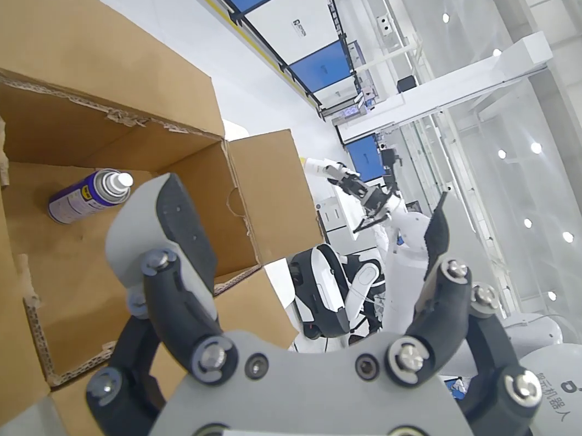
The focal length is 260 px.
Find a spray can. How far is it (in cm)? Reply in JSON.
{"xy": [86, 197], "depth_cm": 28.9}
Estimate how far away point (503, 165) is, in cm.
580.6
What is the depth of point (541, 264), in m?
5.553
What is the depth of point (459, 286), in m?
0.075
